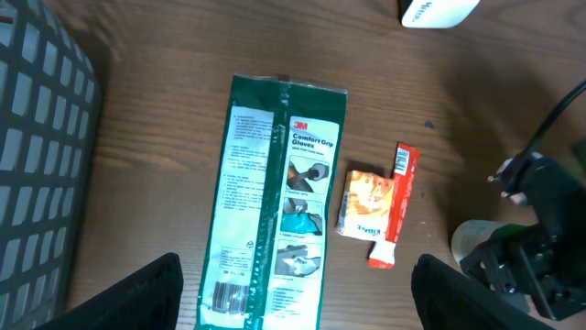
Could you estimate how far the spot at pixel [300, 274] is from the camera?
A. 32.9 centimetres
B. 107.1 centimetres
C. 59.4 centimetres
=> A.
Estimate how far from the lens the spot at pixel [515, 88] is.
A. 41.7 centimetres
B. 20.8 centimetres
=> A.
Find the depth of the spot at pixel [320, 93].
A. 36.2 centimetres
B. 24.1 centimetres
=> A.
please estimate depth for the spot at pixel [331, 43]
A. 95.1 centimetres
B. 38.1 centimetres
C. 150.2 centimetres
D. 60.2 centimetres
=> B.
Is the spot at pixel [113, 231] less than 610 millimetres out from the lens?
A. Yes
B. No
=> A.
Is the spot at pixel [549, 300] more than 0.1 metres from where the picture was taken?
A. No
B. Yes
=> B.
